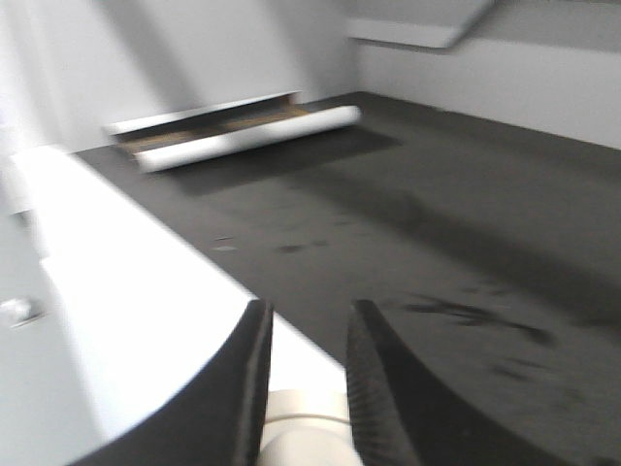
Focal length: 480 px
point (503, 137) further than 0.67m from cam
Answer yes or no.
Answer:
yes
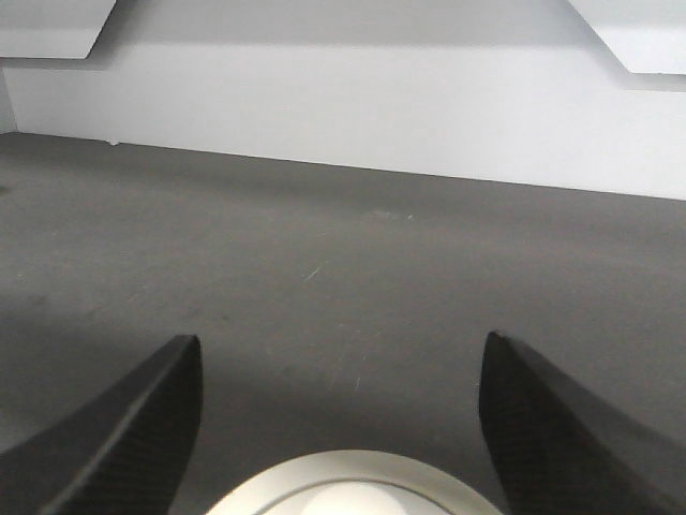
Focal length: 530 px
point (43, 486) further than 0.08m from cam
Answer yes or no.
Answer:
no
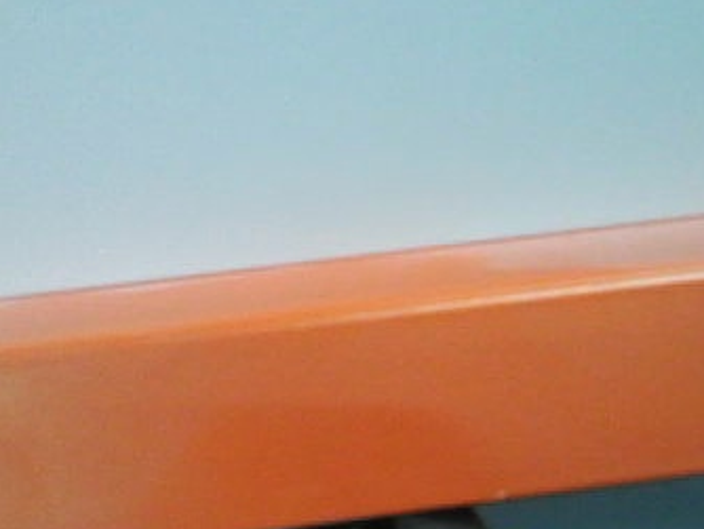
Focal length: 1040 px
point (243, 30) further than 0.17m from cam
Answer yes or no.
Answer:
no
